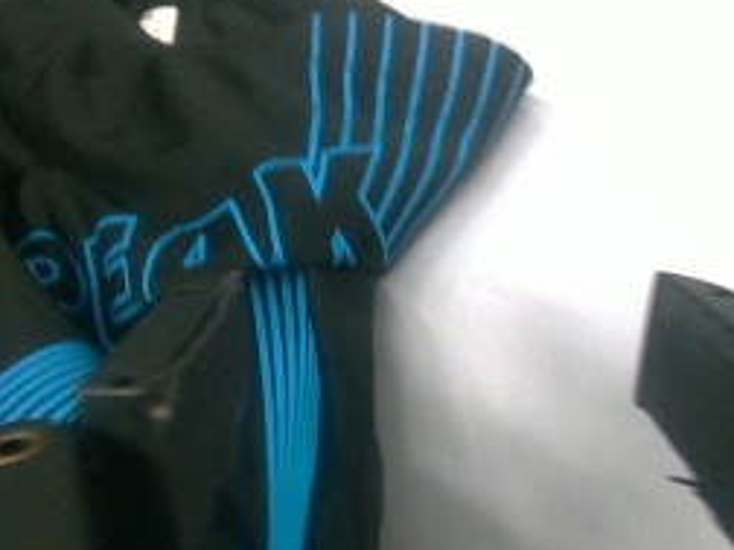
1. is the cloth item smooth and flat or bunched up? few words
bunched up, with folds
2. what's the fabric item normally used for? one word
Wearing
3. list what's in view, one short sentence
A black garment with blue lettering and stripes on a white surface, with dark gripper jaws at the edges.
4. Compute the depth of the garment at pixel (x=126, y=181) in camera coordinates. Give it in cm.
19.9 centimeters
